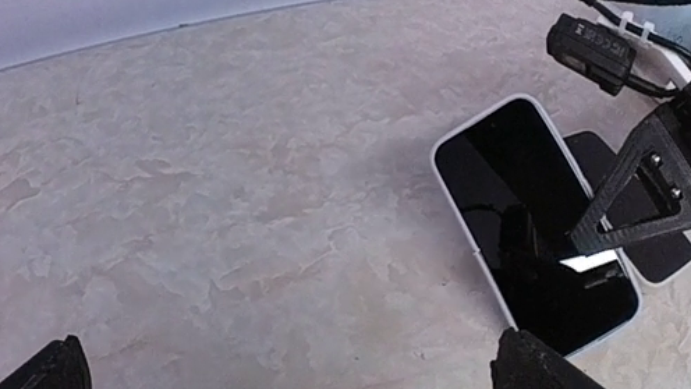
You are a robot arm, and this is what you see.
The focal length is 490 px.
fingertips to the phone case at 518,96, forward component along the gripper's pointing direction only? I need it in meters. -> 0.185 m
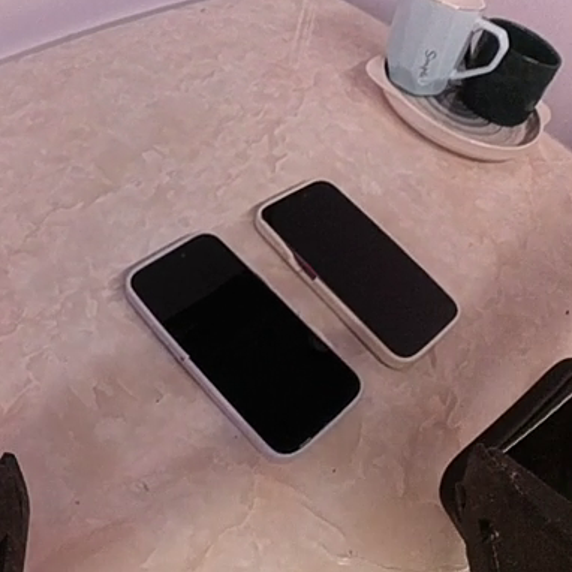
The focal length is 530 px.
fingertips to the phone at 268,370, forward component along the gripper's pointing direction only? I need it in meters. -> 0.167 m
